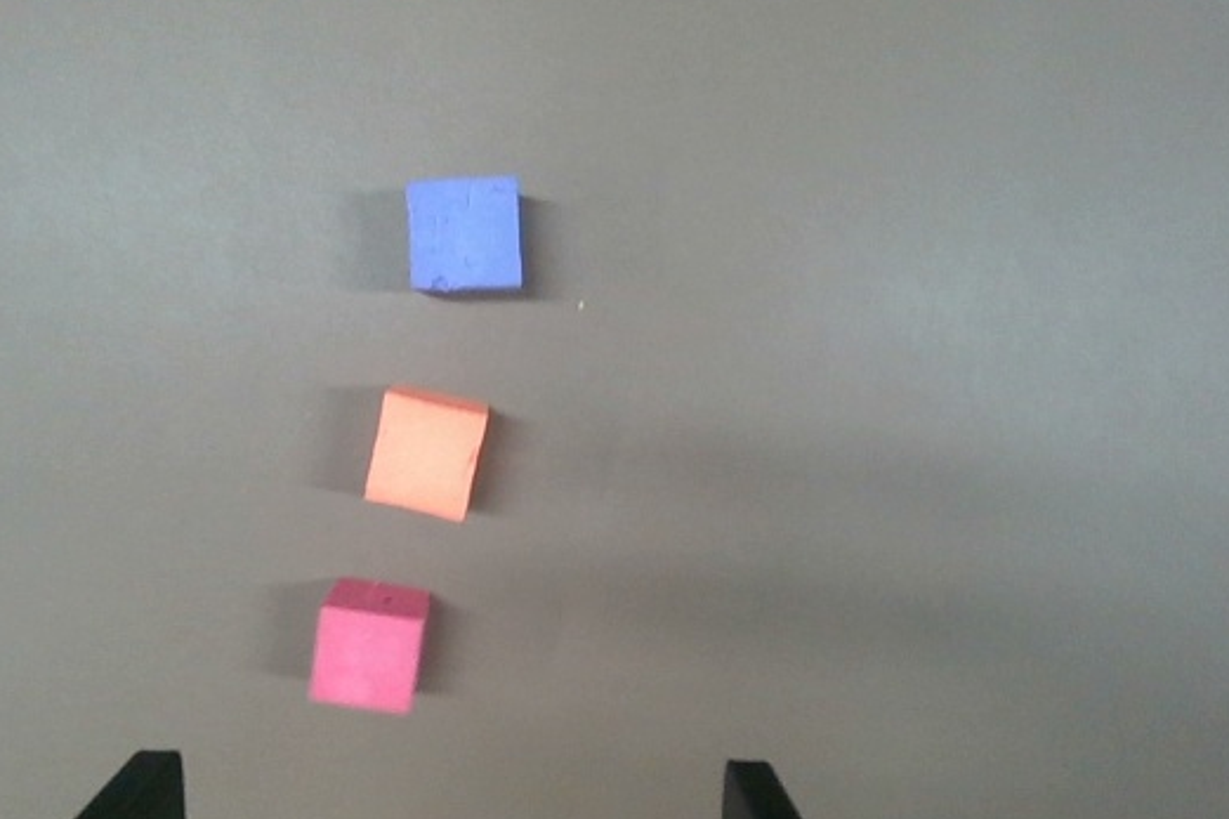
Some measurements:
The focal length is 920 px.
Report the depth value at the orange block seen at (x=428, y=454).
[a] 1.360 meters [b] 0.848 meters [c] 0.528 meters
[c] 0.528 meters
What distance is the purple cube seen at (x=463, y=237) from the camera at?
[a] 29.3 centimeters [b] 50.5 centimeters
[b] 50.5 centimeters
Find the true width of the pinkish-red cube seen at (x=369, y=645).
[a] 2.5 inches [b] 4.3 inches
[a] 2.5 inches
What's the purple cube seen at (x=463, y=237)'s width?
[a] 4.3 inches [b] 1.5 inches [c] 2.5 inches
[c] 2.5 inches
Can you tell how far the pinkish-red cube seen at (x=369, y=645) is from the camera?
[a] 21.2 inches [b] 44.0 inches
[a] 21.2 inches
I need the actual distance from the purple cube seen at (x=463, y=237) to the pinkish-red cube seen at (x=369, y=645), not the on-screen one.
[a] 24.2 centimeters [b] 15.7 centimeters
[a] 24.2 centimeters
